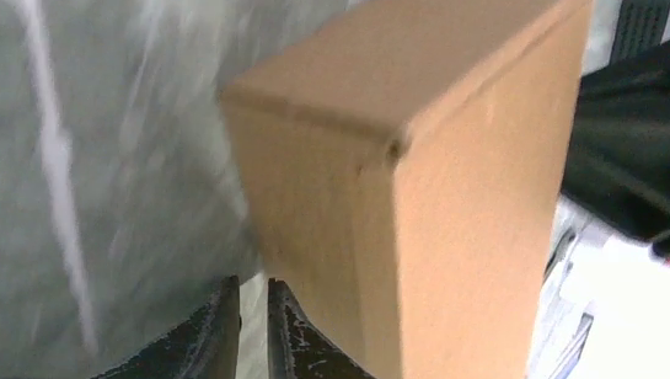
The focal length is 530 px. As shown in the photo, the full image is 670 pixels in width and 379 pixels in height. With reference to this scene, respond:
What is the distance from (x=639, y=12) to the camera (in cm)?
34.5

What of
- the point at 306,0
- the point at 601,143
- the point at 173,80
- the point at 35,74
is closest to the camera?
the point at 35,74

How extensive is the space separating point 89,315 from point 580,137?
0.17 m

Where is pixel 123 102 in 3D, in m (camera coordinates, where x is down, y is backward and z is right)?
(-0.018, -0.105, -0.043)

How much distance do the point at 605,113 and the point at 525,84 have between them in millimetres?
72

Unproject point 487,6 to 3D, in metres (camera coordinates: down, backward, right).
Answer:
(-0.044, -0.136, 0.036)

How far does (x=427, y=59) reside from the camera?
11.7 cm

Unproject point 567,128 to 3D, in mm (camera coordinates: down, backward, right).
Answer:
(-18, -168, 69)

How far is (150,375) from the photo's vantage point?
76 millimetres

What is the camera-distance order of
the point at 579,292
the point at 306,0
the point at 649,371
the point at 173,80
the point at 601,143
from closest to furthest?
the point at 173,80 → the point at 306,0 → the point at 601,143 → the point at 579,292 → the point at 649,371

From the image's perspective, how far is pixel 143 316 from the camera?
0.13 meters

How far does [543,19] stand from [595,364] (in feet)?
2.44

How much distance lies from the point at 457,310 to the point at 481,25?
0.07 metres

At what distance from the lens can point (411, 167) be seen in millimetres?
102

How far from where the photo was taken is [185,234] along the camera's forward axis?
0.13 meters

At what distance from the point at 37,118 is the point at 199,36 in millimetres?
39

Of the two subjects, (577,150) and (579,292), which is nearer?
(577,150)

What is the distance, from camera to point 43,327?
105 millimetres

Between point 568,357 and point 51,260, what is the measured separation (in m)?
0.71

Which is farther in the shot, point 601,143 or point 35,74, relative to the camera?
point 601,143

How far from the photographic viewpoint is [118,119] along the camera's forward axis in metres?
0.11

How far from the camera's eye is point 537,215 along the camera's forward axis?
0.18 meters
